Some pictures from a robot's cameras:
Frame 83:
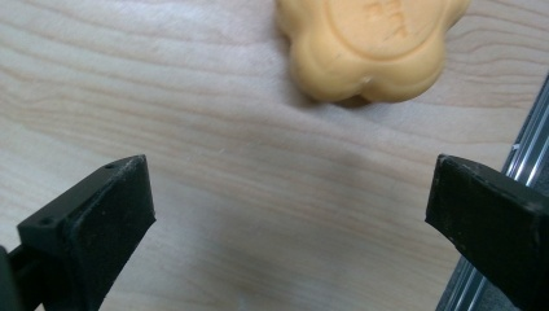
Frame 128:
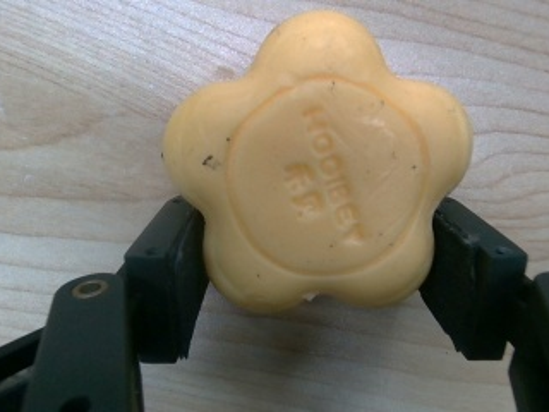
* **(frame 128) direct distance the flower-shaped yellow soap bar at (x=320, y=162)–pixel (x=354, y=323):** 6.8cm.
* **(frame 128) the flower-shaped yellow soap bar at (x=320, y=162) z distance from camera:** 6.3cm.
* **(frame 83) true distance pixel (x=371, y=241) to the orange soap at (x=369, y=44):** 8.8cm.
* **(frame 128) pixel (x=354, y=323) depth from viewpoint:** 11.3cm.
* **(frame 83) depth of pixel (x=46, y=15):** 10.9cm.
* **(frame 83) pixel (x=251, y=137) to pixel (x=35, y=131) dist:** 9.1cm.
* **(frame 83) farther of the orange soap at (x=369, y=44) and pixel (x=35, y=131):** Pixel (x=35, y=131).
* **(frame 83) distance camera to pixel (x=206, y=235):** 12.7cm.
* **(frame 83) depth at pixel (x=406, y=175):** 12.8cm.
